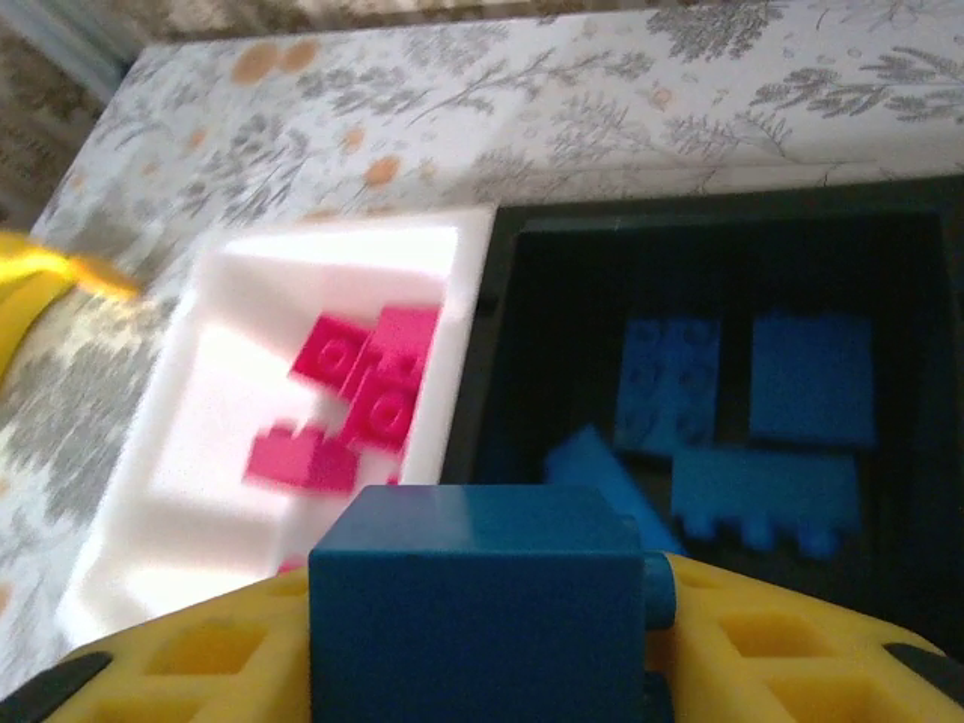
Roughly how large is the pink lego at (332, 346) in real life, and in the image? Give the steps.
Actual size ≈ 2.8 cm
Edges: (316, 379), (345, 321)
Apparent size = √((345 - 316)² + (379 - 321)²) = 65 px
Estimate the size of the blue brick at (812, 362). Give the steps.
Actual size ≈ 3.7 cm
Edges: (812, 318), (812, 442)
Apparent size = 442 - 318 = 124 px
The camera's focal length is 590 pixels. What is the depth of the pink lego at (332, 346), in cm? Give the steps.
Distance from the camera = focal length · actual size / apparent size = 590 · 2.8 / 65 = 25.4 cm
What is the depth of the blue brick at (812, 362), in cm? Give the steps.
Distance from the camera = focal length · actual size / apparent size = 590 · 3.7 / 124 = 17.6 cm
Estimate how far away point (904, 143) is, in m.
0.219
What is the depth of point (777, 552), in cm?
17.0
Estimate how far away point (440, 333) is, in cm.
16.9
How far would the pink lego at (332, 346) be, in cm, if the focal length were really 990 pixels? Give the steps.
Distance from the camera = focal length · actual size / apparent size = 990 · 2.8 / 65 = 42.6 cm
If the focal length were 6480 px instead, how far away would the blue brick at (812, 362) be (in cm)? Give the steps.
Distance from the camera = focal length · actual size / apparent size = 6480 · 3.7 / 124 = 193.4 cm
